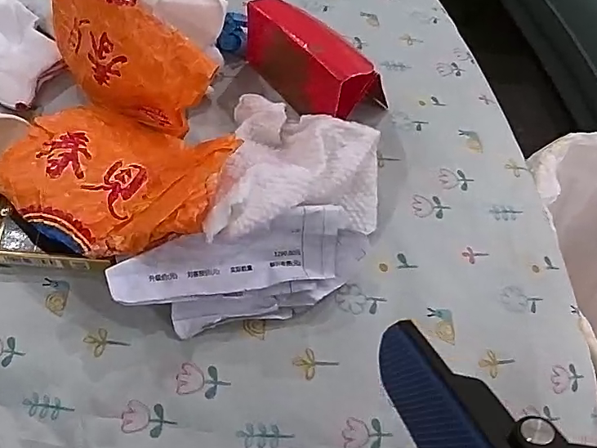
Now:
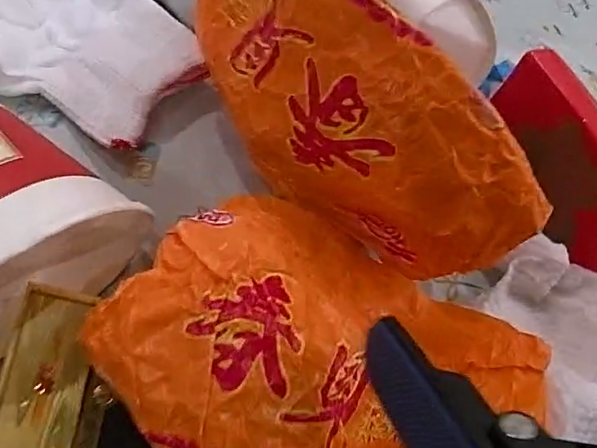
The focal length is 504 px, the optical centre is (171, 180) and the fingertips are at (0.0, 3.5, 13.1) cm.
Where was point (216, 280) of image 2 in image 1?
[52, 136]
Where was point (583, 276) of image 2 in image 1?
[307, 120]
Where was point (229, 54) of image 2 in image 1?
[66, 44]
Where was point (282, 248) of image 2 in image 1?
[88, 122]
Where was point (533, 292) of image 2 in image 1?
[268, 135]
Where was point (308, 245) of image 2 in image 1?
[106, 122]
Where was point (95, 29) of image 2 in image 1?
[9, 53]
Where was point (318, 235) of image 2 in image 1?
[115, 119]
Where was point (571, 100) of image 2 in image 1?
[275, 20]
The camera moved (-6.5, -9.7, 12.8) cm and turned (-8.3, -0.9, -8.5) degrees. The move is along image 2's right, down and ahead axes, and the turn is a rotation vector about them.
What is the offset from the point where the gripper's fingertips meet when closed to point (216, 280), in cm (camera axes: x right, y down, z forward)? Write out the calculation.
Match in image 1: (52, 136)
Lens distortion: small
Corrected for the turn = (52, 136) rotated by (8.3, 0.9, 8.5) degrees = (71, 44)
Disparity in y = 44 − 280 = -236 px
Pixels from centre = 44 − 180 = -136 px
Depth = (focal length × move down − pixels from centre × move ahead) ÷ disparity = (504 × (-9.7) − (-136) × 12.8) ÷ (-236) = (-4888.8 − (-1740.8)) ÷ (-236) = -3148 ÷ (-236) = 13.3 cm
Right of the camera = (x − centre x) × depth ÷ focal length = (216 − 171) × 13.3 ÷ 504 = 1.2 cm
Down from the camera = (y − centre y) × depth ÷ focal length = (280 − 180) × 13.3 ÷ 504 = 2.6 cm
Offset = (right, down, depth) − fingertips = (1.2, 2.6, 13.3) − (0.0, 3.5, 13.1) = (1.2, -0.9, 0.2) cm
Between the fingers? yes
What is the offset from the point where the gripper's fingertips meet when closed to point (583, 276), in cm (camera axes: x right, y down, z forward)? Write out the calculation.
Match in image 1: (307, 120)
Lens distortion: too large to triangulate
Estimated depth ≈ 13.7 cm
Right of the camera ≈ 15.2 cm
Down from the camera ≈ 3.5 cm
Offset = (right, down, depth) − fingertips = (15.2, 3.5, 13.7) − (0.0, 3.5, 13.1) = (15.2, 0.0, 0.6) cm
Between the fingers? no
